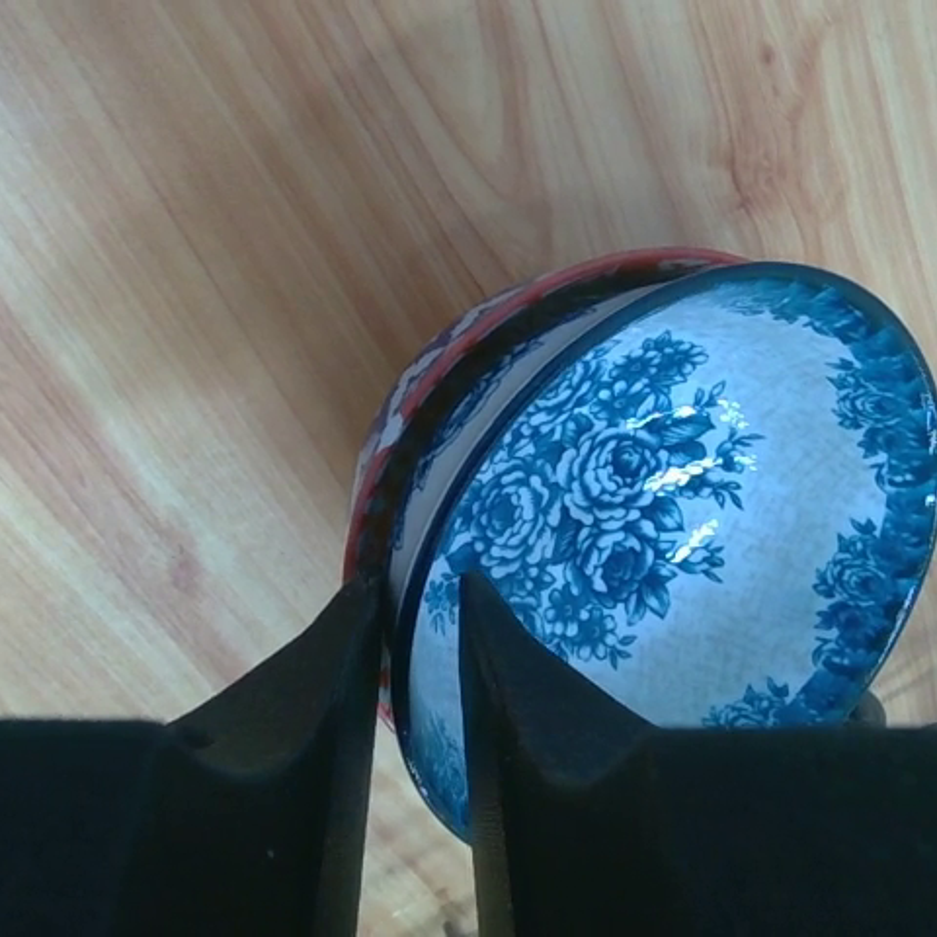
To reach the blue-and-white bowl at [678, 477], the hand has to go right.
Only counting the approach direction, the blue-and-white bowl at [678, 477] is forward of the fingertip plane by 29 mm.
